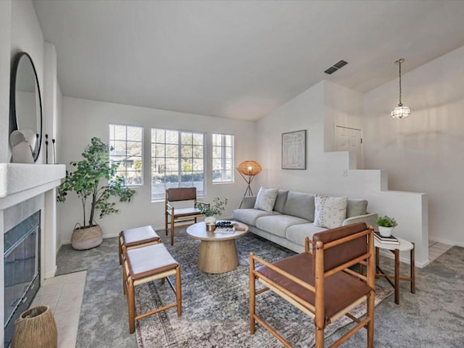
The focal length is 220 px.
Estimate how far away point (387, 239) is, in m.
2.305
